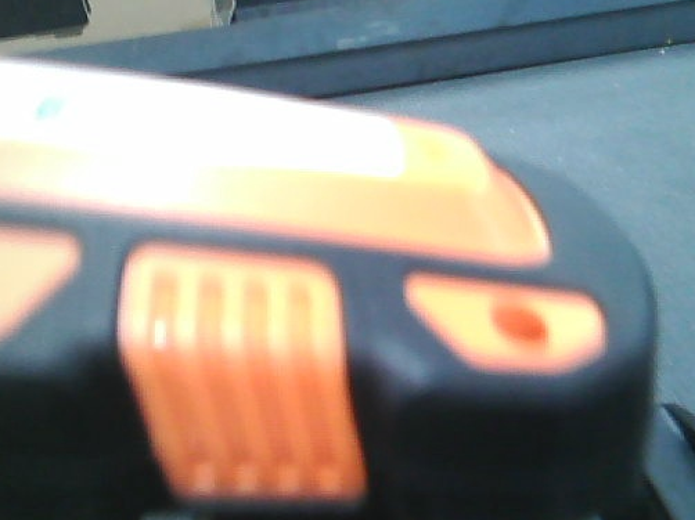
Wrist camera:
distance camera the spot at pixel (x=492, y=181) around 7.6 centimeters
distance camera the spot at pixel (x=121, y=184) around 6.5 centimeters
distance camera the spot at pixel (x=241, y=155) around 7.0 centimeters
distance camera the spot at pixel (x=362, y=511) around 6.2 centimeters
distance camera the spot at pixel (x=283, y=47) around 61.9 centimeters
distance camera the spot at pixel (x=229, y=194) around 6.6 centimeters
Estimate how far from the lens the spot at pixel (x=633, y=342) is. around 6.4 centimeters
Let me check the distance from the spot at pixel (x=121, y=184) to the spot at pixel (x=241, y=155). around 1.2 centimeters
